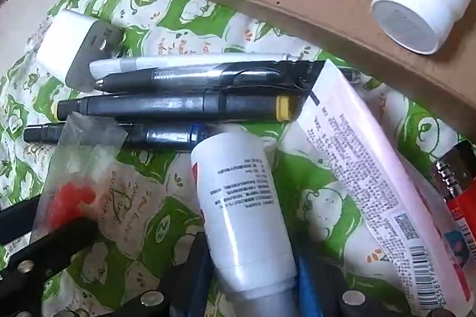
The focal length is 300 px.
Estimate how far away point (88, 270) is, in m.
0.142
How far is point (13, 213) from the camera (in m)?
0.123
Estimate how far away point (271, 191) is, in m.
0.106
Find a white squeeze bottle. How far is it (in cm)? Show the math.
Position in the image: (249, 244)
Edge pixels: (215, 270), (291, 250)
Size in the image = √((291 - 215)² + (270 - 250)²) = 79 px
True size ≈ 2.7 cm
Distance from the camera = focal length · true size / size in the image = 300 · 2.7 / 79 = 10.3 cm
